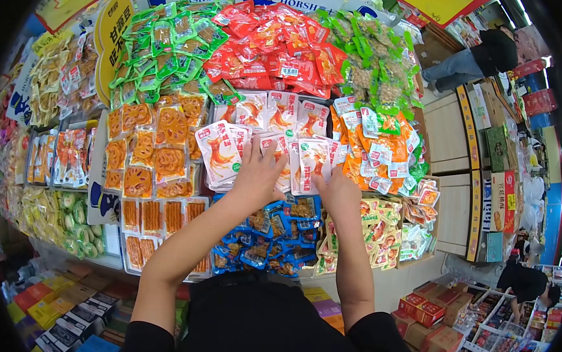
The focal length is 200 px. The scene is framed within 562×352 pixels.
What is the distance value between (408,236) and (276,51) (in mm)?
746

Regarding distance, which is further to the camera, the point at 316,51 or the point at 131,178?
the point at 316,51

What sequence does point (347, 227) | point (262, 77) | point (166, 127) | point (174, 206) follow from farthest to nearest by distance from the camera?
1. point (174, 206)
2. point (262, 77)
3. point (166, 127)
4. point (347, 227)

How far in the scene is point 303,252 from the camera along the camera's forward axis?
1.923 feet

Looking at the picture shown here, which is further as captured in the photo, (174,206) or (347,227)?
(174,206)

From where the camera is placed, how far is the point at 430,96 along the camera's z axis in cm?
196.3

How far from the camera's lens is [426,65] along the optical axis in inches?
82.93

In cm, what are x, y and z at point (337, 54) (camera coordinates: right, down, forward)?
(14.3, -32.0, 43.9)

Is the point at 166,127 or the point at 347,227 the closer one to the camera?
the point at 347,227

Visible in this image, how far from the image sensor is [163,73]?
370 millimetres

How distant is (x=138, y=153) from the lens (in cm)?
37.2

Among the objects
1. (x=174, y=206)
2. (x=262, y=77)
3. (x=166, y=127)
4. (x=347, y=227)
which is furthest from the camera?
(x=174, y=206)

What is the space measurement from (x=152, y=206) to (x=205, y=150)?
0.841ft

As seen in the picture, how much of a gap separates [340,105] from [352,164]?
0.507ft

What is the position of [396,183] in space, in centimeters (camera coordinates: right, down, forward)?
(32.8, 1.8, 50.0)

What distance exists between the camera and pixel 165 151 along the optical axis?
0.382 m

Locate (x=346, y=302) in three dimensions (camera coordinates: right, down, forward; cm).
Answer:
(13.5, 26.0, 33.6)

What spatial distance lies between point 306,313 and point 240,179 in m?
0.401

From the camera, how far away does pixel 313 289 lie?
129.7 centimetres

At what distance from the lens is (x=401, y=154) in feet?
1.544

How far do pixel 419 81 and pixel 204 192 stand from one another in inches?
41.61

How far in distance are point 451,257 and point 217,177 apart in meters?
2.801

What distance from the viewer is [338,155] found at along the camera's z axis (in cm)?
47.4
